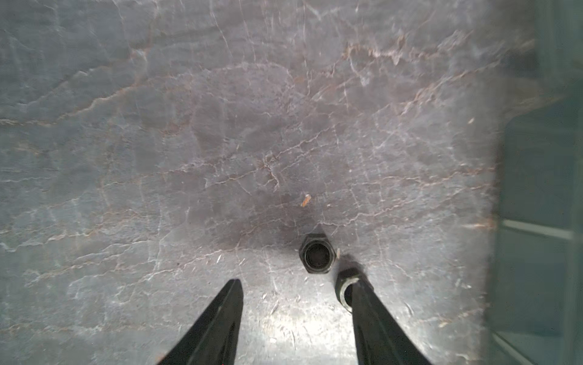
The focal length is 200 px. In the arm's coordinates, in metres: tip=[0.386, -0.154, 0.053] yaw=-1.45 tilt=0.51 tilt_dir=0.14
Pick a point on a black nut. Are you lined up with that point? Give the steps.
Black nut: pixel (316, 251)
Going straight down, the gripper lands at: (293, 260)
Offset right in the picture ≈ 0.015 m
Offset up in the picture ≈ 0.008 m
Picture right, in the arm's axes = (cos(yaw), sin(yaw)) = (cos(-1.45), sin(-1.45)) = (0.121, -0.993)
Picture up, in the arm's axes = (-sin(yaw), cos(yaw)) = (0.993, 0.121)
Move = offset right × picture right + offset up × picture up = 0.015 × (0.121, -0.993) + 0.008 × (0.993, 0.121) = (0.010, -0.014) m
New position = tip + move = (0.386, -0.154) + (0.010, -0.014) = (0.396, -0.168) m
Length of the move = √(0.010² + (-0.014)²) = 0.017 m
Lined up (within 0.02 m)? 0.017 < 0.02, so yes
